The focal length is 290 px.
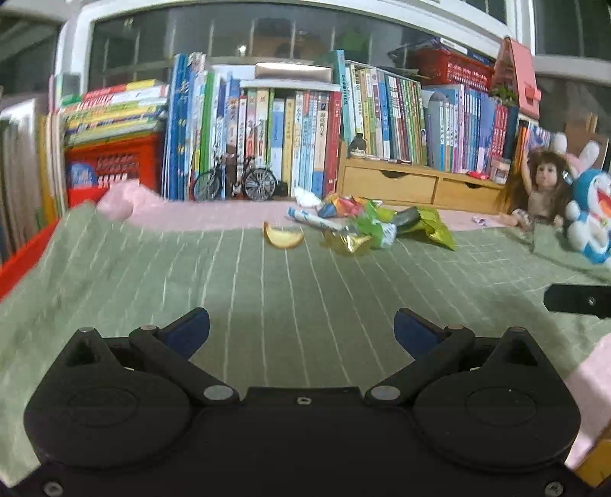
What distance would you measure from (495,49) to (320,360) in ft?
3.446

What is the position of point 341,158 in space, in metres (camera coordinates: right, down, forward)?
(0.078, -0.169, 0.564)

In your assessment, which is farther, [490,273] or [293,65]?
[293,65]

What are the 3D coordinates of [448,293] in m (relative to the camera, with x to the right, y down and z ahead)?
(0.175, 0.062, 0.308)

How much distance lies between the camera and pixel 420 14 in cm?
57.9

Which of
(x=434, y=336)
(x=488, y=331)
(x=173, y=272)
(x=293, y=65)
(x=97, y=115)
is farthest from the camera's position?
(x=293, y=65)

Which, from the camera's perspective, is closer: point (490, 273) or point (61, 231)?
point (61, 231)

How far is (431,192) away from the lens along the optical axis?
0.623 m

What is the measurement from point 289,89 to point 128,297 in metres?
0.480

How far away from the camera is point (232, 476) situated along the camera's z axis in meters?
0.036

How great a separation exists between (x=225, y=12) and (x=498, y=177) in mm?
889

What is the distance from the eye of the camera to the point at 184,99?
0.453 meters

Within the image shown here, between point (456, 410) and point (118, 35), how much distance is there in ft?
3.362

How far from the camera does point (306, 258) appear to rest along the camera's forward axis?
1.176 ft

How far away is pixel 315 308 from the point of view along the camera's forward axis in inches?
10.70

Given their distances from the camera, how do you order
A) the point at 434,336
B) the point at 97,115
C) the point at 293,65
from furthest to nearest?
the point at 293,65 > the point at 97,115 > the point at 434,336

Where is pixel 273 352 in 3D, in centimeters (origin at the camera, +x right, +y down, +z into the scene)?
(-2.3, 8.8, 21.6)

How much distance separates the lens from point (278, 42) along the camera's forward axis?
676 mm

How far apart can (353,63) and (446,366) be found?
64.5cm

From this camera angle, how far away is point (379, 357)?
218 millimetres

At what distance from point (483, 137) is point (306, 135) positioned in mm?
482

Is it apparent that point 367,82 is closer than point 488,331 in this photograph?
No

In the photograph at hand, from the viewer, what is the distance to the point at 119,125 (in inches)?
16.75
